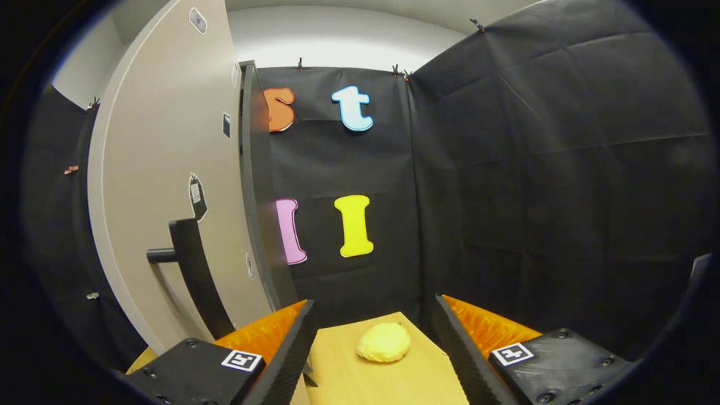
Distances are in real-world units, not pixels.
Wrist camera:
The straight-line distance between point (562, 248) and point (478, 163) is 495 millimeters.
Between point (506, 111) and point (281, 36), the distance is 1538 millimeters.
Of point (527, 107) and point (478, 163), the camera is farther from point (478, 163).
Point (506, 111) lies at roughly 669 millimeters from the camera.
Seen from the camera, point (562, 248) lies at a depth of 498 millimeters.
